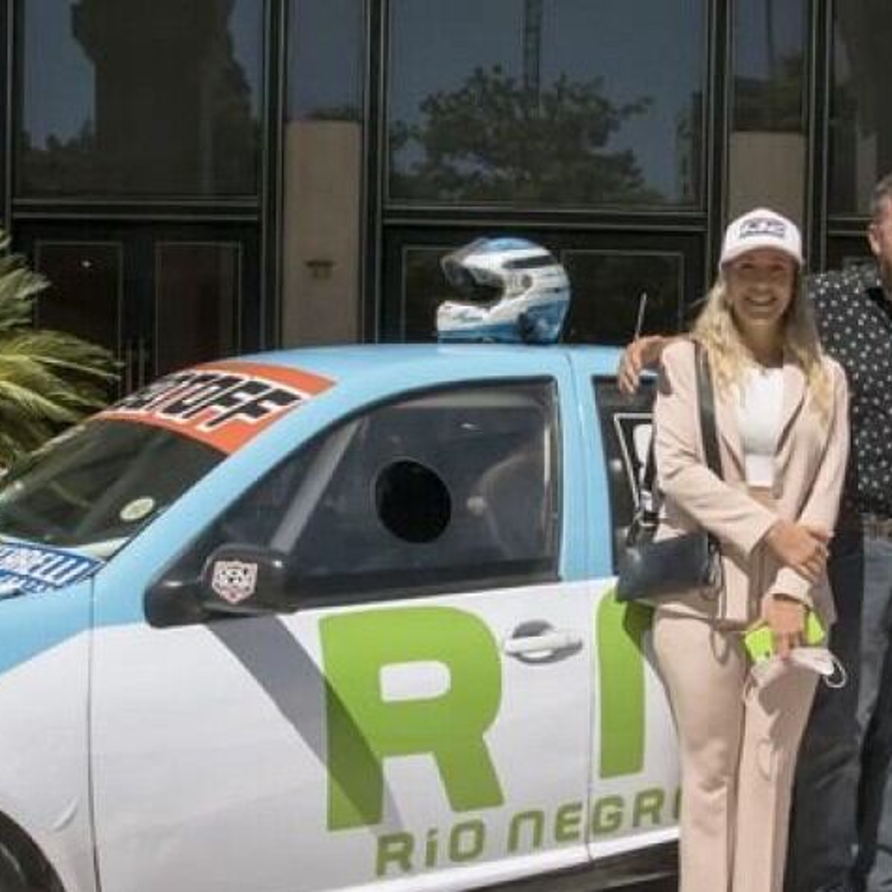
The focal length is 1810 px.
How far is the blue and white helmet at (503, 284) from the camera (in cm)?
509.8
